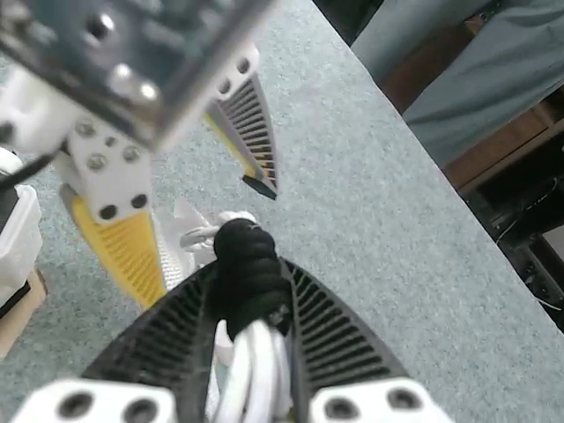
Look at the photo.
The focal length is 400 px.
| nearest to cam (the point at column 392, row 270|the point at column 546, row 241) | point at column 392, row 270 |
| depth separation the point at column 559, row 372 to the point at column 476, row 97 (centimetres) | 64.6 |
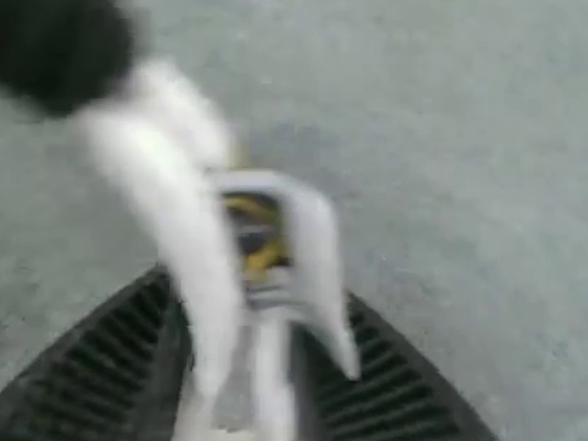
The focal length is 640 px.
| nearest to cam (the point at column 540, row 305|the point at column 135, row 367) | point at column 135, row 367 |
